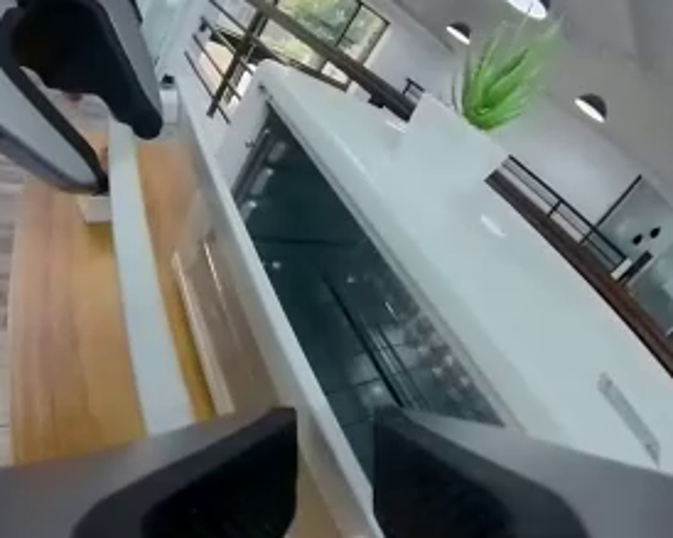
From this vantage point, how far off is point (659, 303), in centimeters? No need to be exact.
Maybe 452 centimeters.
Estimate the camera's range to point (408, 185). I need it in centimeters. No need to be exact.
The depth is 21 centimeters.
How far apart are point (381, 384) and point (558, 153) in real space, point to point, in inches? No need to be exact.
Around 243 inches.
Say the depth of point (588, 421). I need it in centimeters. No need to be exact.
It's about 13 centimeters away.
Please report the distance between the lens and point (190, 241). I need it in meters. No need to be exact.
0.37 meters from the camera.
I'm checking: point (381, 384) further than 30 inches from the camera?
Nope
